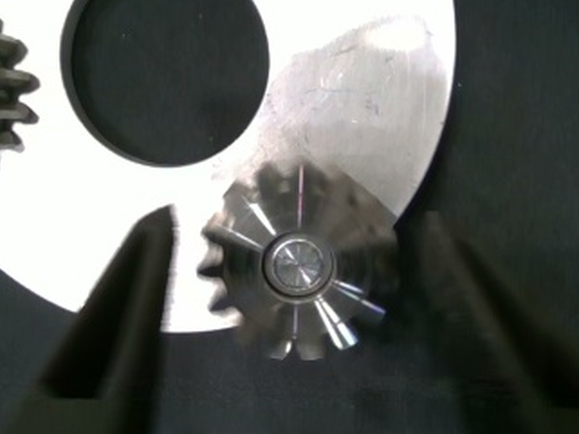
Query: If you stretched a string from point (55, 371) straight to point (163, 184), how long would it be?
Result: 7.5 centimetres
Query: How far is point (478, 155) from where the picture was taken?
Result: 15.5 centimetres
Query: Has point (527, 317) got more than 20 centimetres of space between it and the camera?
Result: no
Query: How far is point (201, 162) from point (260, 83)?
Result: 2.5 centimetres
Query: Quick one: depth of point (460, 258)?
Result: 11.7 centimetres
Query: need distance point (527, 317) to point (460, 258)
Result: 2.2 centimetres
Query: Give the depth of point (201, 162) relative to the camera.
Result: 14.8 centimetres
